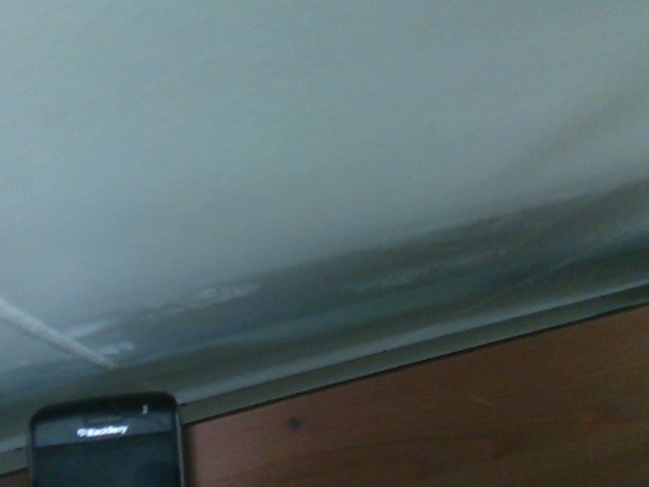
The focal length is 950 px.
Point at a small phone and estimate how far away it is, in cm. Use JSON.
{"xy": [106, 467], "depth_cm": 36.9}
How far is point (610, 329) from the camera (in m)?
0.405
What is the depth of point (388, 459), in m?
0.386
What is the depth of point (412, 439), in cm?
38.9
